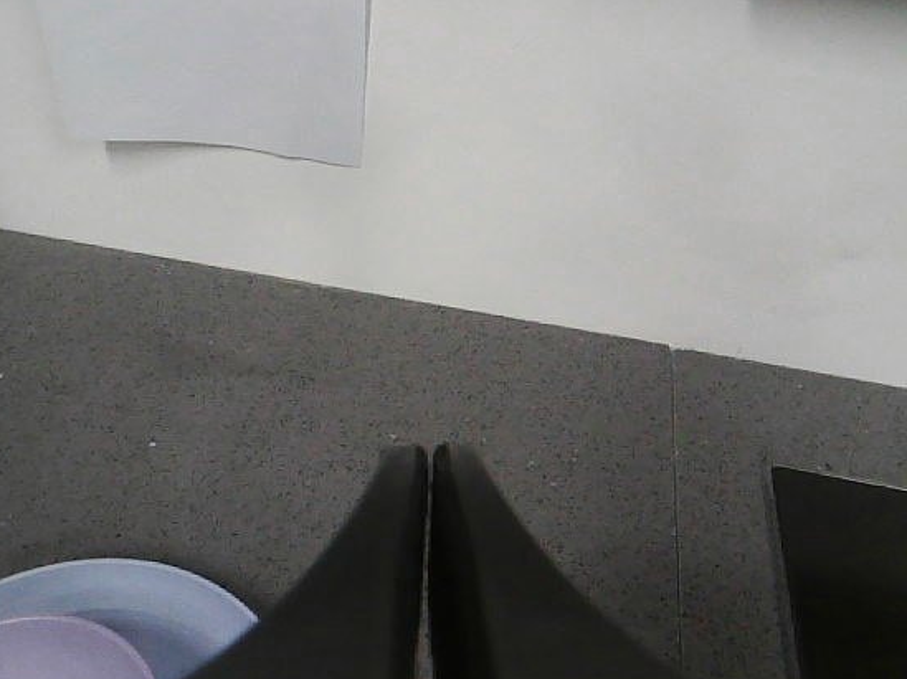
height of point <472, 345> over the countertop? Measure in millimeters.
Its height is 0 millimetres.
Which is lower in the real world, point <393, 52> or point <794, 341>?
It's point <794, 341>.
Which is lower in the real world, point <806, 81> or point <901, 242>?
It's point <901, 242>.
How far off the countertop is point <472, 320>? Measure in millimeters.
It's 0 millimetres up.
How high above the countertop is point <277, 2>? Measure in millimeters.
Its height is 218 millimetres.
